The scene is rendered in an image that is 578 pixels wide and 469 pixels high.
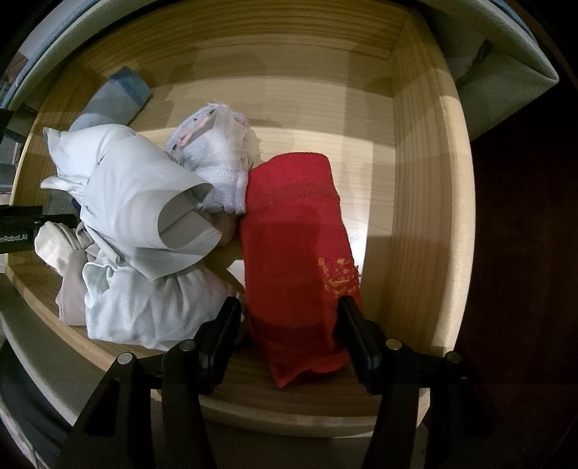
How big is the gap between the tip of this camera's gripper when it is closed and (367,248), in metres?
0.060

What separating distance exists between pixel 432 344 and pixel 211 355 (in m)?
0.089

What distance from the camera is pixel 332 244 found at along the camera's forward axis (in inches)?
4.37

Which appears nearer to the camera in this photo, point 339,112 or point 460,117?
point 460,117

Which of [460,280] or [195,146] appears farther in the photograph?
[195,146]

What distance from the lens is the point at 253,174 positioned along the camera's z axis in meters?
0.120

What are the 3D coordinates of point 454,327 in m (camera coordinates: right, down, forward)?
(0.069, 0.034, 0.069)

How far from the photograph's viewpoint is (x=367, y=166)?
0.138m

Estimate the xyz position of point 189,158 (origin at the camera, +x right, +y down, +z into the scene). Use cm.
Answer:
(-5.5, -4.7, 10.8)

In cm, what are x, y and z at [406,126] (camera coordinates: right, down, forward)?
(7.9, -8.0, 11.9)

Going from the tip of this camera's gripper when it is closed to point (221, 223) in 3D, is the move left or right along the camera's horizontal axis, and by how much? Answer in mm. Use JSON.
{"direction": "left", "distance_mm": 38}

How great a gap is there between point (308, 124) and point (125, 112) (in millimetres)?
174

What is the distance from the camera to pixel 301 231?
0.111 meters

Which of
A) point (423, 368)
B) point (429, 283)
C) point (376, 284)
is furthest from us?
point (376, 284)

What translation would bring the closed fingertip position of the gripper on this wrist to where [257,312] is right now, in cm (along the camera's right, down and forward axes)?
(-1.7, -0.2, -2.1)

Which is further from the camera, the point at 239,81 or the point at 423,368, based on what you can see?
the point at 239,81

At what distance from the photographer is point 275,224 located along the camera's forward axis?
0.371ft

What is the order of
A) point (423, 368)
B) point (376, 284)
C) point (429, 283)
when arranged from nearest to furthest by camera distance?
point (423, 368)
point (429, 283)
point (376, 284)

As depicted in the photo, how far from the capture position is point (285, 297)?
107mm

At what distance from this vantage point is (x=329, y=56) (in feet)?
0.460

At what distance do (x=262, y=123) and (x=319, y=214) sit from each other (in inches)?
3.31

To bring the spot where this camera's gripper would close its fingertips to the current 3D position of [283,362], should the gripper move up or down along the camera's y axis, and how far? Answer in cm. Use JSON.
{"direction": "down", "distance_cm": 2.3}

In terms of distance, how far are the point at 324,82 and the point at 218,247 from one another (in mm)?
149

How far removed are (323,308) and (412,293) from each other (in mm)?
48

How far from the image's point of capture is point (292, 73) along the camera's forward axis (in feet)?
0.464

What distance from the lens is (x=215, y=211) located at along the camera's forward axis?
0.111 metres

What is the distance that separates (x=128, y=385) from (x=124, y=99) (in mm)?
223
